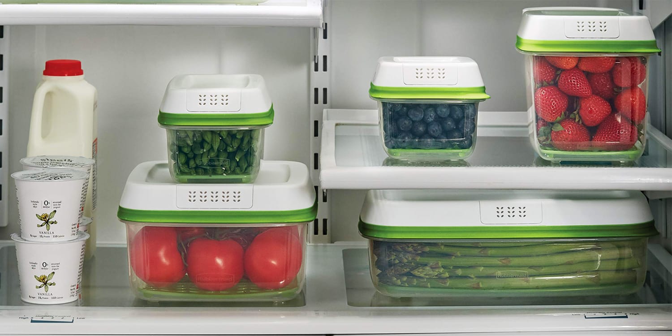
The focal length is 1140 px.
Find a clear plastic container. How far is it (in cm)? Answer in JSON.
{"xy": [508, 267], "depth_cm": 123.9}
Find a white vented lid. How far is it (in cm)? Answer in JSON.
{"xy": [505, 213], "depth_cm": 122.7}
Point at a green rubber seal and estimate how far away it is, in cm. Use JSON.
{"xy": [504, 232], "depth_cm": 122.4}
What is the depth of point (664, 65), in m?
1.400
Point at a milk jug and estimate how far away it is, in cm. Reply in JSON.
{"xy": [67, 123], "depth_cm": 137.2}
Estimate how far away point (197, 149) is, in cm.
123.7
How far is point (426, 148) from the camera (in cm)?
124.2
